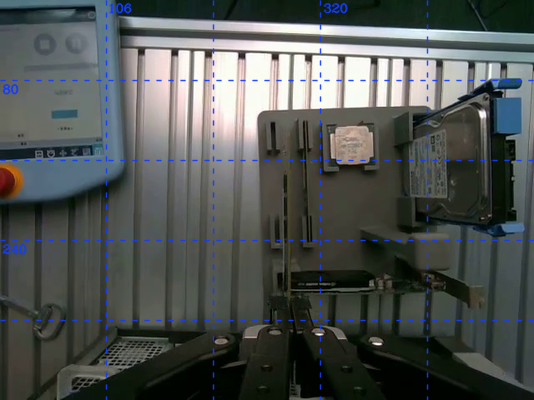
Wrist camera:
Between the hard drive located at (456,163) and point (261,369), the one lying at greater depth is the hard drive located at (456,163).
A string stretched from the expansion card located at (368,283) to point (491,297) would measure 0.203 meters.
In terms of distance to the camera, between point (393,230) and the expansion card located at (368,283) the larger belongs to point (393,230).
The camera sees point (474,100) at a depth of 0.256 meters.
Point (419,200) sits 0.346 meters from the camera.
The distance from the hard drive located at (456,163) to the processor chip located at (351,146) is 0.119 meters.
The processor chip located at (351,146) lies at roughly 0.374 meters from the camera.
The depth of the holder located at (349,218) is 0.389 meters.
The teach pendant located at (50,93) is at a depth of 0.358 meters.
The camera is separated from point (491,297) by 0.404 meters.
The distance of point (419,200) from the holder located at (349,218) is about 0.079 meters.
